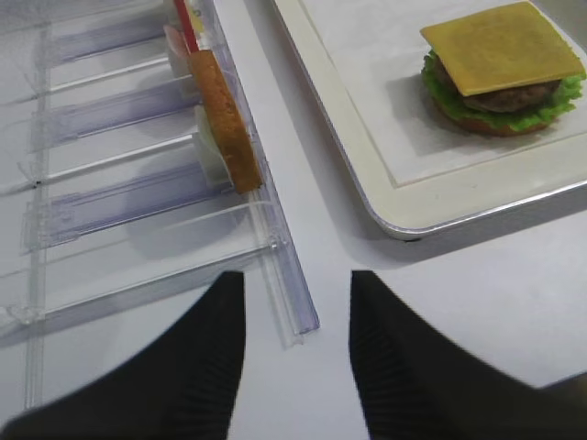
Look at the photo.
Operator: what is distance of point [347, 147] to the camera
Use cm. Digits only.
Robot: 35.4
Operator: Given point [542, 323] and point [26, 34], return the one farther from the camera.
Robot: point [26, 34]
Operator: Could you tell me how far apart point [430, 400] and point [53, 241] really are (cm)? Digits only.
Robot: 33.5
